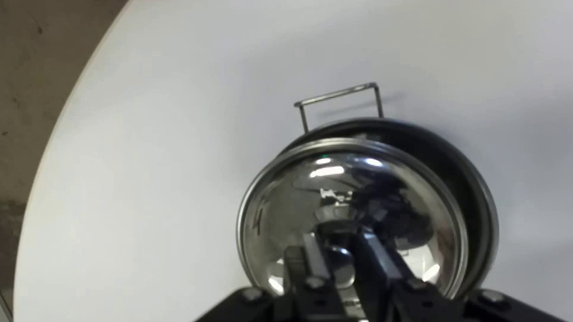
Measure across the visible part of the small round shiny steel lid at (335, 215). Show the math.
Actual size ≈ 9.3 cm
Edges: (239, 214), (462, 218)
Size in the image = sqrt((462 - 239)^2 + (218 - 214)^2) = 223 px
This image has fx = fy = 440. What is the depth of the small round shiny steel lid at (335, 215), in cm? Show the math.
Depth = focal length * actual size / size in the image = 440 * 9.3 / 223 = 18.3 cm
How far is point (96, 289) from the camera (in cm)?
31.2
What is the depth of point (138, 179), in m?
0.265
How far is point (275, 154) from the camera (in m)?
0.231
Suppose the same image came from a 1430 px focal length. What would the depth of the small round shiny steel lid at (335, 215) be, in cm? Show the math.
Depth = focal length * actual size / size in the image = 1430 * 9.3 / 223 = 59.6 cm
